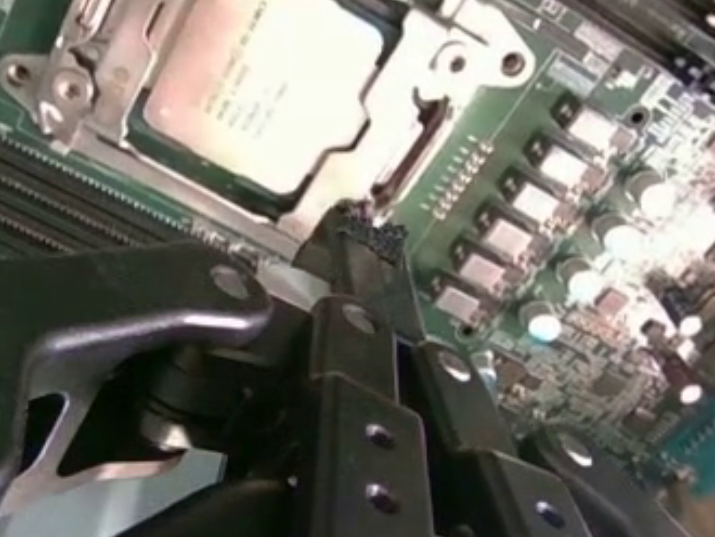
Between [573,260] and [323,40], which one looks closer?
[323,40]

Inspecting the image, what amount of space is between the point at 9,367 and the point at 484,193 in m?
0.146

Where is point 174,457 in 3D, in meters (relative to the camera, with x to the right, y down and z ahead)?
(-0.024, 0.025, 0.109)

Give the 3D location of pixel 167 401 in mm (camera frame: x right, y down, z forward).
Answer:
(-25, 17, 110)

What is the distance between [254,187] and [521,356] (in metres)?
0.085

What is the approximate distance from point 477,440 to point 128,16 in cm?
11.9

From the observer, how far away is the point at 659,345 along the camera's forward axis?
9.11 inches

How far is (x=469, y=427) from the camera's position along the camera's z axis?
0.111 metres

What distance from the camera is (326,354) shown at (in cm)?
10.9

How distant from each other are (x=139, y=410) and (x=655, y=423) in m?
0.178

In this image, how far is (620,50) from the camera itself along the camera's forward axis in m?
0.194

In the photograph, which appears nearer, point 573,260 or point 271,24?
point 271,24

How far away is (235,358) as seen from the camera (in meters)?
0.113

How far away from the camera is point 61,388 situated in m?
0.091

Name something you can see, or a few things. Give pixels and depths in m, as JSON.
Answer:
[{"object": "cpu", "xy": [248, 61], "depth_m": 0.182}]

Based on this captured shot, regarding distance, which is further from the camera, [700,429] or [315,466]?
[700,429]

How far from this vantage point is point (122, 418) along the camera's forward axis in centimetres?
10.7

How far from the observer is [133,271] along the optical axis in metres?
0.106
